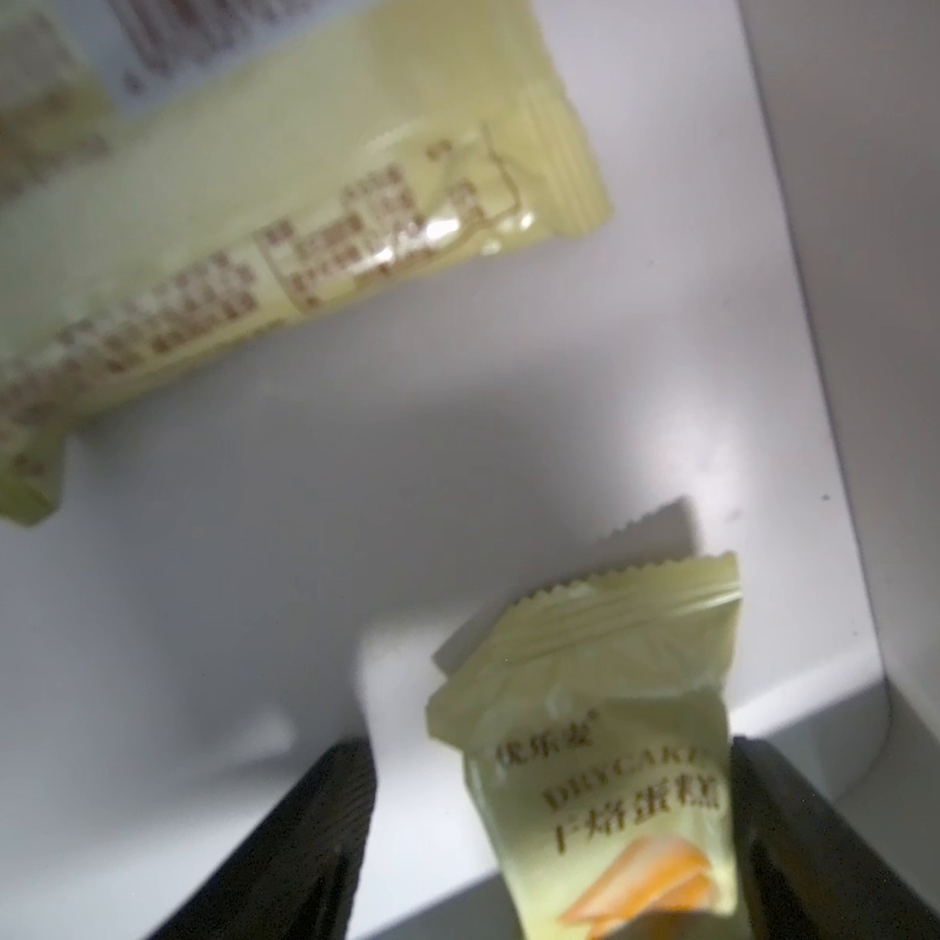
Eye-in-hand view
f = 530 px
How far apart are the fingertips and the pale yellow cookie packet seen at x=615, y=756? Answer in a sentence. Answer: The pale yellow cookie packet seen at x=615, y=756 is 2.5cm away.
